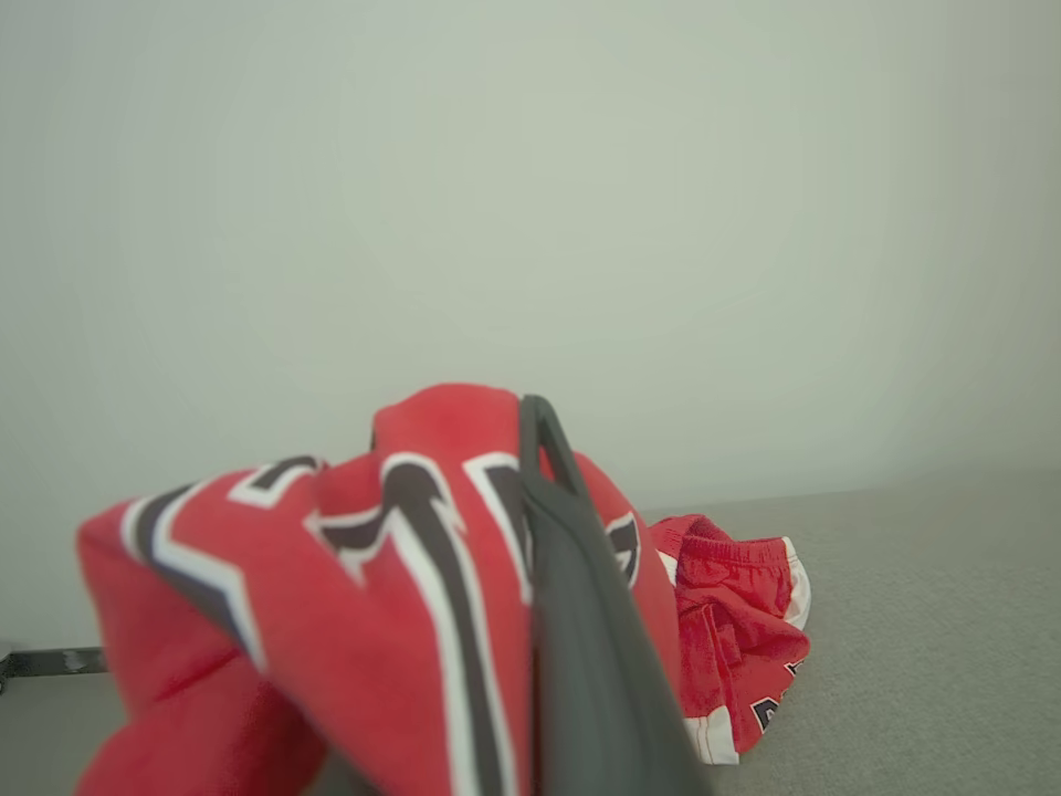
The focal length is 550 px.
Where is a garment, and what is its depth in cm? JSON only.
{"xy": [738, 578], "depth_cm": 40.6}
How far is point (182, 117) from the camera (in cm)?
67.7
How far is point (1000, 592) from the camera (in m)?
0.45
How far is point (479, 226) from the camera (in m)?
0.75
